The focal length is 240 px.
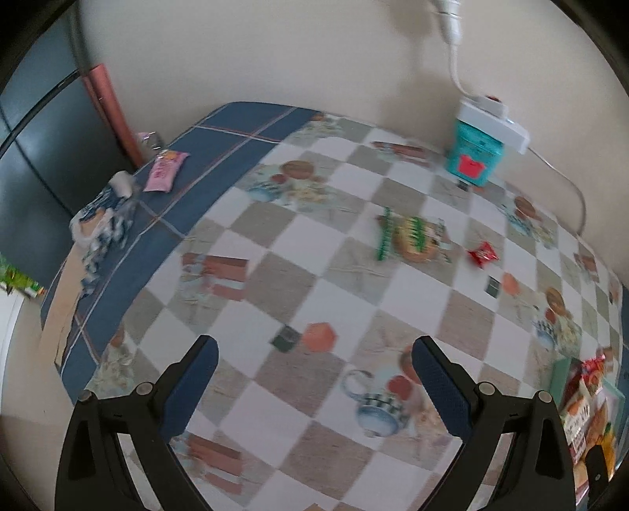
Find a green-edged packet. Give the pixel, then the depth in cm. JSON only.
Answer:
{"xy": [409, 238], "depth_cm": 24.5}

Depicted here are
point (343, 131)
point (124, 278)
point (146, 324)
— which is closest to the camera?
point (146, 324)

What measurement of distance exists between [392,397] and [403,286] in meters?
0.114

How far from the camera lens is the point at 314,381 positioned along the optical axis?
0.202 m

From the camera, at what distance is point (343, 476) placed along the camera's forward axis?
0.512 ft

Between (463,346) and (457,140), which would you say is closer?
(463,346)

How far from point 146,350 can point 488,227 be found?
1.539 feet

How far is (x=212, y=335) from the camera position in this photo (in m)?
0.226

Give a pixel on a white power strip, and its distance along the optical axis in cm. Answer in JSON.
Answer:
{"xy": [493, 124], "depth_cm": 22.2}

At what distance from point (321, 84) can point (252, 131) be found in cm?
17.1

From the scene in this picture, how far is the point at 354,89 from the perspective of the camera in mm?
357

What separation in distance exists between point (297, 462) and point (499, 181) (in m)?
0.511

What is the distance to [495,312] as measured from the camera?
0.218m

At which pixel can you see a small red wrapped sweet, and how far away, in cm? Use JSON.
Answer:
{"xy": [482, 254], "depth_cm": 23.5}

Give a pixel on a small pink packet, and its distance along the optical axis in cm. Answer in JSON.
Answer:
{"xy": [164, 171], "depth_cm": 32.4}

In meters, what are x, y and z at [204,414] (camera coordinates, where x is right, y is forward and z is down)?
(-0.105, 0.186, 0.140)

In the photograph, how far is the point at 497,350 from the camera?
0.197 metres

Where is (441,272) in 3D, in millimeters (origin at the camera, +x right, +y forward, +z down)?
(145, 246, 3)

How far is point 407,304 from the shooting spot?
0.764 ft

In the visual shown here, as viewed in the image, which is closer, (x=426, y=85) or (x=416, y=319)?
(x=416, y=319)

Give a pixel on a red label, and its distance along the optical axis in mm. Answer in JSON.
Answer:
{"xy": [471, 168], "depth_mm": 293}

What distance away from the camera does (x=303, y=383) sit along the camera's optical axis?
20.2 cm
